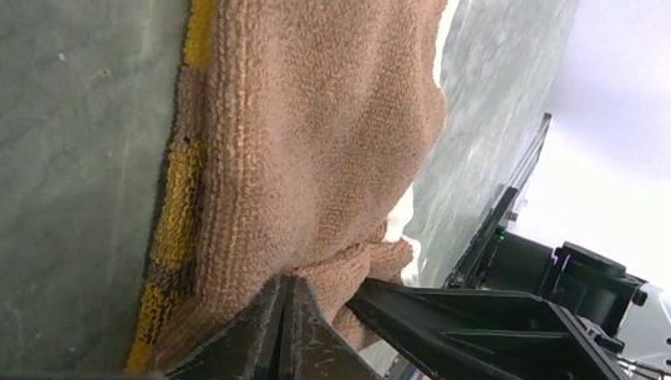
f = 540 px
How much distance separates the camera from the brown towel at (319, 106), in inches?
5 inches
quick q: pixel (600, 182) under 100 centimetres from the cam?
yes
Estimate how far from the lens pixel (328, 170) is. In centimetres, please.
15 centimetres
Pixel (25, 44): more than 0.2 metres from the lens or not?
no
